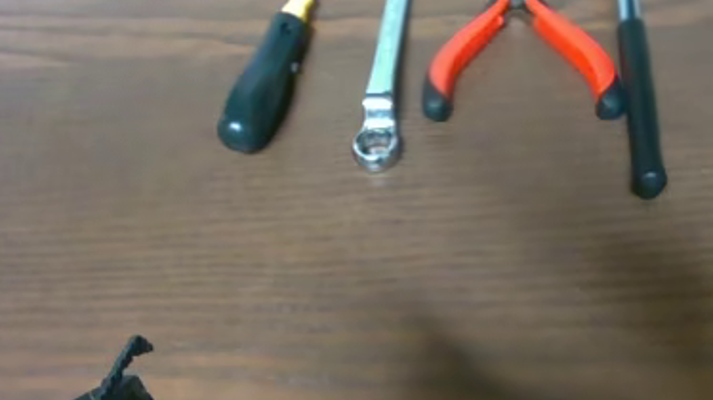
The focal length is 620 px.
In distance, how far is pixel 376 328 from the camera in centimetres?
21.5

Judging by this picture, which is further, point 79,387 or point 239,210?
point 239,210

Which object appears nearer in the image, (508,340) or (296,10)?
(508,340)

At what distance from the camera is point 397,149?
25.5cm

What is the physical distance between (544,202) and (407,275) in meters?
0.060

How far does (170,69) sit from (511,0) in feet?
0.549

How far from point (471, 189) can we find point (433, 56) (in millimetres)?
79

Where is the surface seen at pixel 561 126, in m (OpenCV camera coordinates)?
(0.086, -0.031, 0.250)

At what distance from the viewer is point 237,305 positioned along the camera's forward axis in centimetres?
23.1

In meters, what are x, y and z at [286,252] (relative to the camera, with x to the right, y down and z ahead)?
(-0.025, 0.020, 0.240)

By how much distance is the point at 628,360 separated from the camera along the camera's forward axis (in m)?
0.191

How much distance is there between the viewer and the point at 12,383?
0.760 feet

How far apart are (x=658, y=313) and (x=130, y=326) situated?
18.6 centimetres

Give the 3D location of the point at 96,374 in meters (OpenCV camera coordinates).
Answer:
(-0.088, 0.060, 0.227)

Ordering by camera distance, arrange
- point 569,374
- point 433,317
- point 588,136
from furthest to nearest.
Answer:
point 588,136, point 433,317, point 569,374

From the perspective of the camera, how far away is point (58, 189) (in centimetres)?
28.1

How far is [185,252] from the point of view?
249 mm

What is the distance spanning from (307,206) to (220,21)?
0.131m

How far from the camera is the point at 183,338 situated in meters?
0.228

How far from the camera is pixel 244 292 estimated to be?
234 millimetres

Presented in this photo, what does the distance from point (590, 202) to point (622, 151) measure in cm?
2.9

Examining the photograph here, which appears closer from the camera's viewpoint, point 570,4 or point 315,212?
point 315,212

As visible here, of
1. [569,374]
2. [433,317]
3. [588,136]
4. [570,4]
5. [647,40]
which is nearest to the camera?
[569,374]
